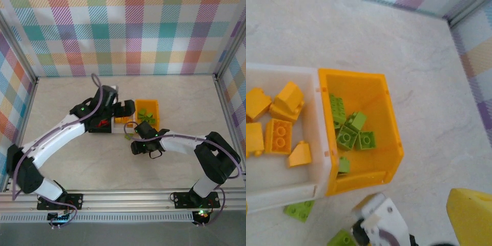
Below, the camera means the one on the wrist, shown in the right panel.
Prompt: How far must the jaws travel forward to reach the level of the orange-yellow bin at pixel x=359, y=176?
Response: 17.1 centimeters

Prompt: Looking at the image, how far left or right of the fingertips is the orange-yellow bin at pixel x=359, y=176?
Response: right 2.3 centimeters

